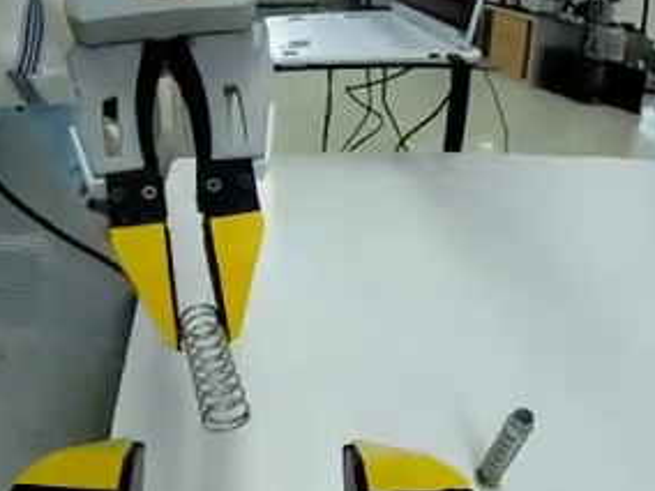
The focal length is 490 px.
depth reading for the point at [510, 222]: 0.516 m.
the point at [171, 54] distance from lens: 0.196 m.
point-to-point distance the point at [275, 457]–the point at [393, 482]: 0.189 m.
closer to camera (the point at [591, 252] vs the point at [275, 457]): The point at [275, 457].
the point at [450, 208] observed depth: 0.534 m.
